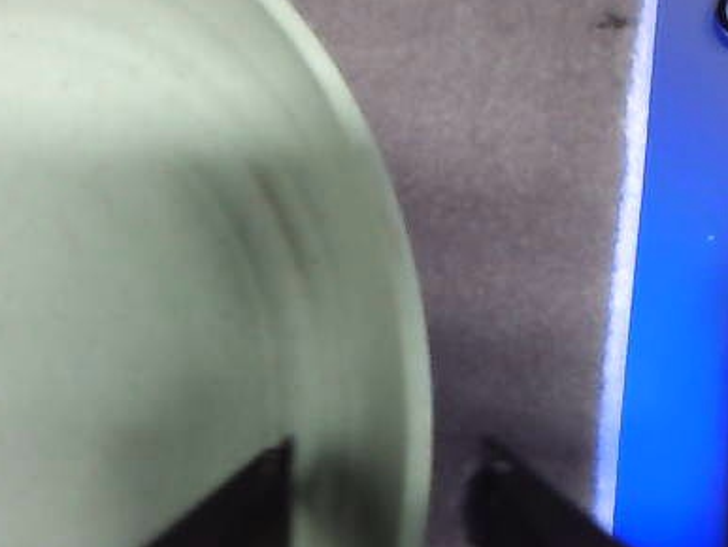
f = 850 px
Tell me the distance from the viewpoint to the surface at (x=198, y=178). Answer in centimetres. 15.5
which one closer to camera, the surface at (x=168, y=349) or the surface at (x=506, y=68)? surface at (x=168, y=349)
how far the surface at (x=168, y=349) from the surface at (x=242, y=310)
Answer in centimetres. 1.7
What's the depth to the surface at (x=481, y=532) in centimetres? 12.2
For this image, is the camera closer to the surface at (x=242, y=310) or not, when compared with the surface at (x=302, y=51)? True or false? False
